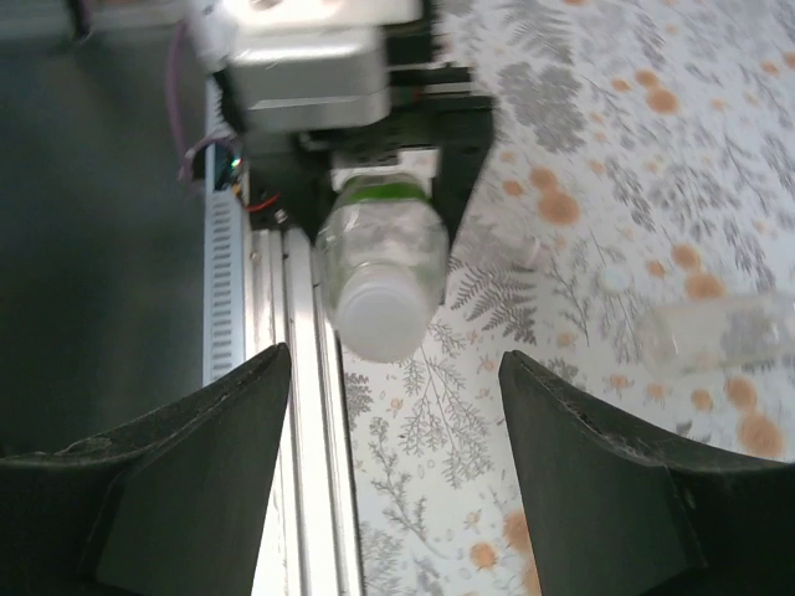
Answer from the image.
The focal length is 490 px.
- Scanning the gripper left-to-right across the camera view, does it line up with the small loose white cap at column 613, row 281 before or after crossing where it is now?
A) after
B) before
- A
- Always grabbing the rightmost remaining item in view, which of the small loose white cap at column 613, row 281 or the pale disc at column 379, row 317 gets picked second?
A) the small loose white cap
B) the pale disc
- B
